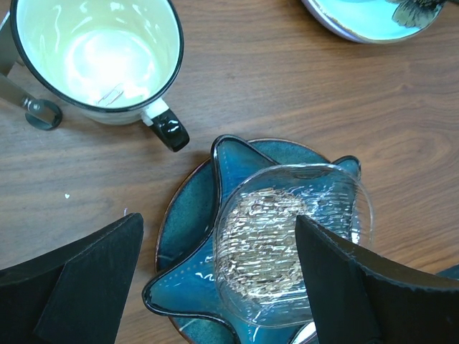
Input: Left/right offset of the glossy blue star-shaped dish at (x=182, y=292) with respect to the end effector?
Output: 0.032 m to the left.
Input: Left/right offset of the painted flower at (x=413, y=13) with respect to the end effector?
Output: 0.207 m to the right.
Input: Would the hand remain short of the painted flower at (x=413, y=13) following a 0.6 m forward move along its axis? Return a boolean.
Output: False
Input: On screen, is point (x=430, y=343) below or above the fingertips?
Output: Below.
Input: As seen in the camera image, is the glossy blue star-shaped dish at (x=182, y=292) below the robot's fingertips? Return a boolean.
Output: True.
